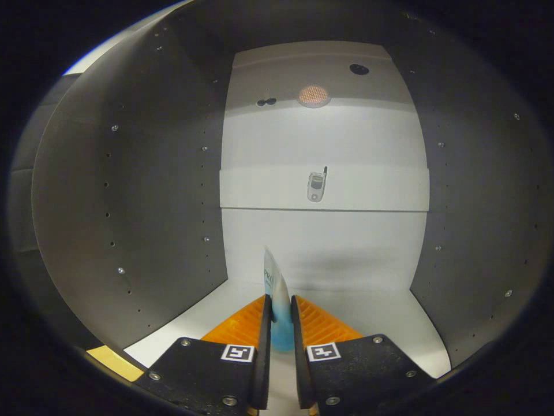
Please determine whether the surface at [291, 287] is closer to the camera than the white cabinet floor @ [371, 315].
No
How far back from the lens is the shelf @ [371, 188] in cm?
25.9
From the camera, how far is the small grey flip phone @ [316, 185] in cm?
28.4
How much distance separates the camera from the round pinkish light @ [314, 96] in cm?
27.4
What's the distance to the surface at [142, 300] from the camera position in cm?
15.4
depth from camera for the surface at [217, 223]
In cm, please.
32.5
